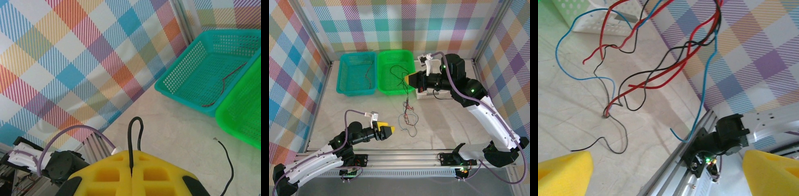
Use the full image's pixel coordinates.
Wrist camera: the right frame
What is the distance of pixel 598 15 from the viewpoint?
316mm

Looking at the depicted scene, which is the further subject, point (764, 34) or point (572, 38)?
point (764, 34)

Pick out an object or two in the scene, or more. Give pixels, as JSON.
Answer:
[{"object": "dangling cables", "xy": [660, 73]}]

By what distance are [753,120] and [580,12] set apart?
0.441m

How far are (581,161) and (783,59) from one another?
743 mm

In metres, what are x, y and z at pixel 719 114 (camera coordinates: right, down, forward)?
(0.253, 0.074, 0.757)

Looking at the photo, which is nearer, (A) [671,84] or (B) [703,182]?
(B) [703,182]

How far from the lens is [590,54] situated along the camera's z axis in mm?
337

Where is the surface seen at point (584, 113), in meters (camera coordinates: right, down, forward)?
(-0.134, 0.024, 0.262)

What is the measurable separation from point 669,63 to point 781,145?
56.3cm

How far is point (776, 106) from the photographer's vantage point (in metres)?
0.651

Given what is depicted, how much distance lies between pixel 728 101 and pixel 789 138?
0.269 m

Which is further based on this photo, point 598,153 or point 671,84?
point 671,84

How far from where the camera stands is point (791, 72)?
1.988ft

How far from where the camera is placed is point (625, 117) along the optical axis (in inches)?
12.82

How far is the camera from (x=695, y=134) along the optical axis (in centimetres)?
51.2

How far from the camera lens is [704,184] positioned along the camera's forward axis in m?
0.416

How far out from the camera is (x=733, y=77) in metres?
0.697
